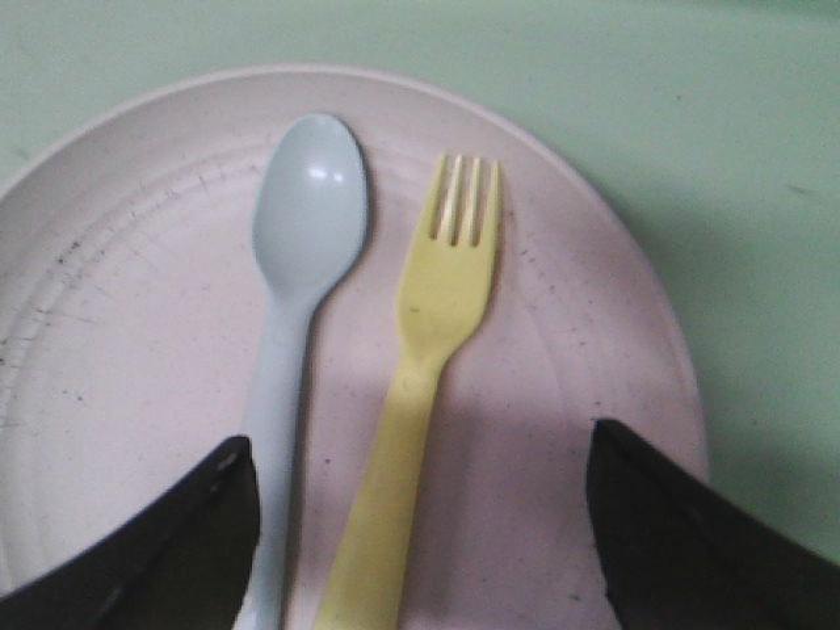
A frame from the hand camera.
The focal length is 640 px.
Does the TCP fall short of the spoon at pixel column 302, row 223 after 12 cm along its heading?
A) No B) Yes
A) No
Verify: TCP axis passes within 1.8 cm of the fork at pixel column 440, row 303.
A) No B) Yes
B) Yes
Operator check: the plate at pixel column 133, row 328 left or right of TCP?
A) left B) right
A) left
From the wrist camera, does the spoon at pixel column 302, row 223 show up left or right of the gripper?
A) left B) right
A) left
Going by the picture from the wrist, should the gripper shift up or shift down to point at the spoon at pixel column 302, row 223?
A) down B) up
B) up
